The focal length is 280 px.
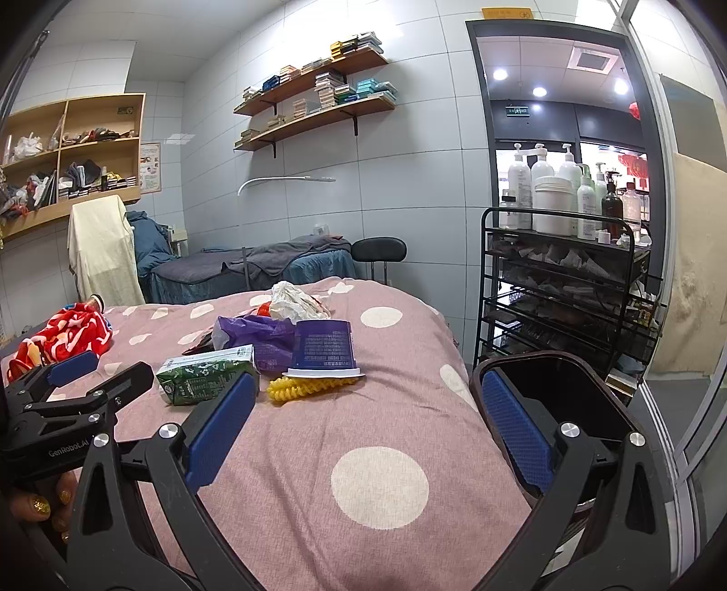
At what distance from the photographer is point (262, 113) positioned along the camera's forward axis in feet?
5.560

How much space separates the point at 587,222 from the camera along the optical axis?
1.748 feet

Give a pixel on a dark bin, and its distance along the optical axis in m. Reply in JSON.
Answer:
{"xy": [552, 391], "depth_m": 0.394}

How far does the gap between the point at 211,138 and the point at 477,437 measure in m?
2.923

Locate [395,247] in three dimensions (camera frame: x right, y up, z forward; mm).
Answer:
(136, 232, 1412)

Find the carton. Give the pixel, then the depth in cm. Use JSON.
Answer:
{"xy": [207, 375], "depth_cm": 25.1}

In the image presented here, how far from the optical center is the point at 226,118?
6.199 feet

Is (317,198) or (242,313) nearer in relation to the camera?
(242,313)

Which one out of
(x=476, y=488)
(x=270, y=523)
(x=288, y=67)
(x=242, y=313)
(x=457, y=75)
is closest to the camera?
(x=270, y=523)

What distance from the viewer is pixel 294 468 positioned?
0.168 meters

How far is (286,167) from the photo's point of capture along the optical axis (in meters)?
1.734

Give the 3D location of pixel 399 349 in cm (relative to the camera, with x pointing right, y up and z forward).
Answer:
(3.9, -7.2, 35.1)

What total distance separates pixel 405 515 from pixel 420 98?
1.593 m

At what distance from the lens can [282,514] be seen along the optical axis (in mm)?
130

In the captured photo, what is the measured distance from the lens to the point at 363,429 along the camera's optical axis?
0.212m

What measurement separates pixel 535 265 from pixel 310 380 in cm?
63.8

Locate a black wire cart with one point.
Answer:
(564, 291)

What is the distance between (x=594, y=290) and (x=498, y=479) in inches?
21.83

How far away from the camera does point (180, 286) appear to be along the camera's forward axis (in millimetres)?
1476

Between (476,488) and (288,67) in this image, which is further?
(288,67)
